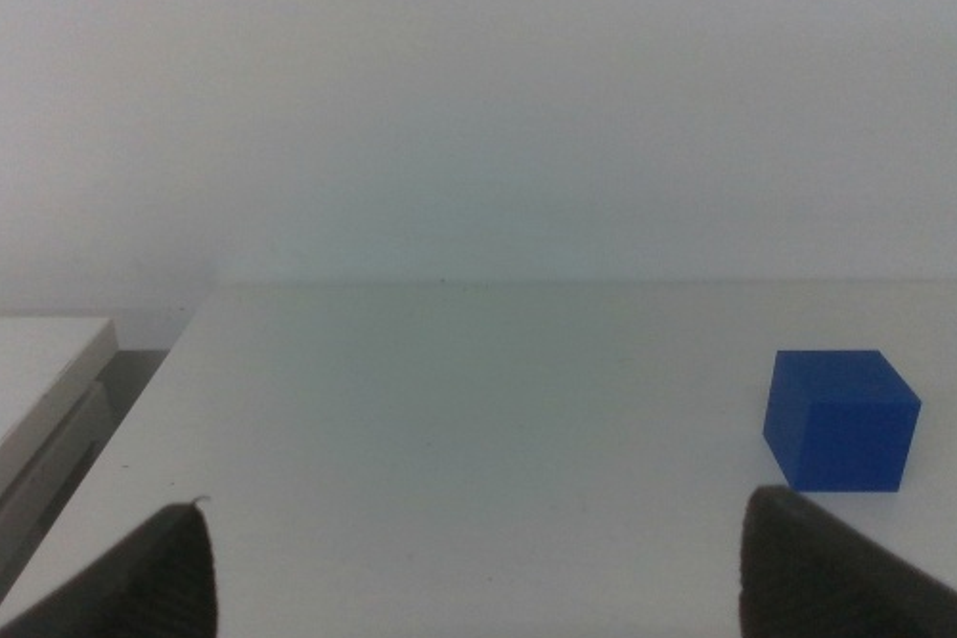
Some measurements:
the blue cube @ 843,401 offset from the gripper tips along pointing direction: 25.4cm
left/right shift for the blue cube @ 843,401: 17.3cm to the right
